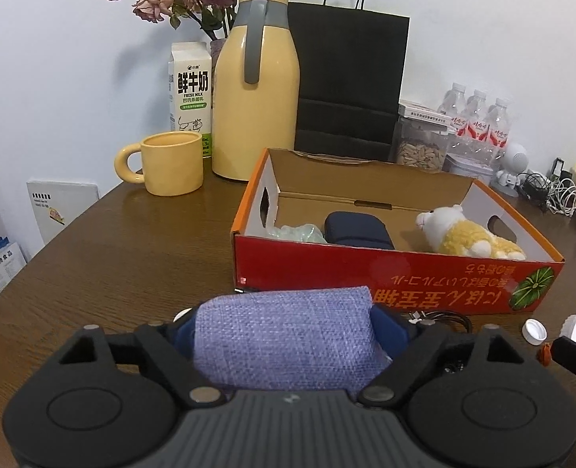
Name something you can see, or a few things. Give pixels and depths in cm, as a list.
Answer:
- purple pouch (284, 343): 11.8 cm

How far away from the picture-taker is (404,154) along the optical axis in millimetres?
538

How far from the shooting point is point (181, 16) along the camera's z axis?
41.0 cm

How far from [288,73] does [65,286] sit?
0.40m

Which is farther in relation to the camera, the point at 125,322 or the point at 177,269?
the point at 177,269

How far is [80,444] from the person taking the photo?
0.04 m

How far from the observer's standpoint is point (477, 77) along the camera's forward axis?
52.8cm

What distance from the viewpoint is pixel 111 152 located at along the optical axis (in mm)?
734

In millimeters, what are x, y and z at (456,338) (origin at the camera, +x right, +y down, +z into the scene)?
(56, 35, 82)

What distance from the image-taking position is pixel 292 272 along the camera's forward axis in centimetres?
21.0

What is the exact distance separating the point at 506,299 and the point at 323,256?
194mm

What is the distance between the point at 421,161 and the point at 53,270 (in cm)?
62.1

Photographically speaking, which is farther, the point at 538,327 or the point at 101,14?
the point at 101,14

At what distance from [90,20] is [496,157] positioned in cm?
114.7

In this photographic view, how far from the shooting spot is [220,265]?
28.1cm

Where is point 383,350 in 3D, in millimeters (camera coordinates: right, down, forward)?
(41, 50, 116)

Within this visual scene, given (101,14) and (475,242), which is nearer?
(475,242)

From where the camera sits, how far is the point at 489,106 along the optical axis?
1.826ft
